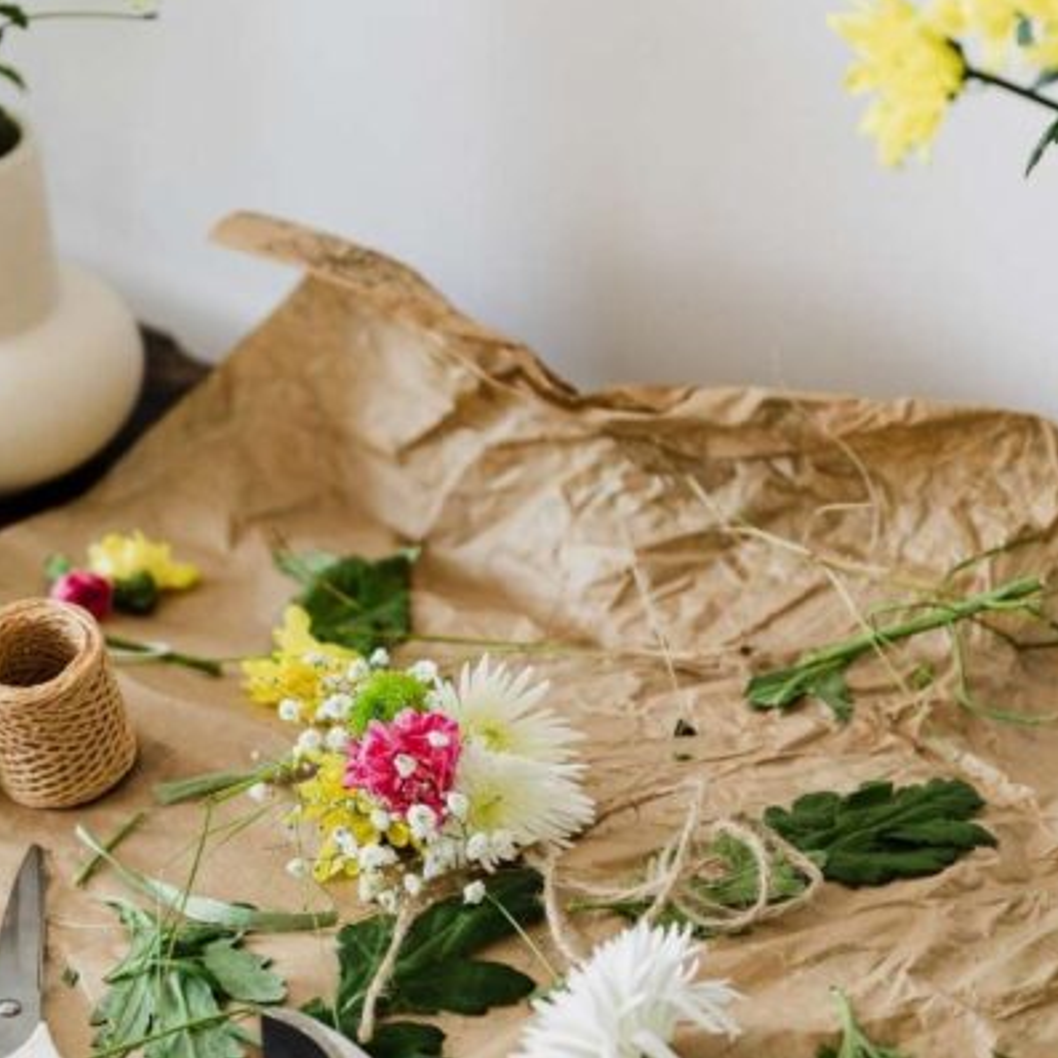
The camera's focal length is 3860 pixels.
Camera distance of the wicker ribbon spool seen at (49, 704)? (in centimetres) Approx. 146.0 cm
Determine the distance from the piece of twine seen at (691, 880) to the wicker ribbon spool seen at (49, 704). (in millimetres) Approx. 250 mm
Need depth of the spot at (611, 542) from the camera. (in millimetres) Approx. 1578 mm
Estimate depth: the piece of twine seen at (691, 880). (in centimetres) Approx. 141.7 cm
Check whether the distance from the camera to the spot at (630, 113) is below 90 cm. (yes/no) No
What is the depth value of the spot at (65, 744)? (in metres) Approx. 1.472 m
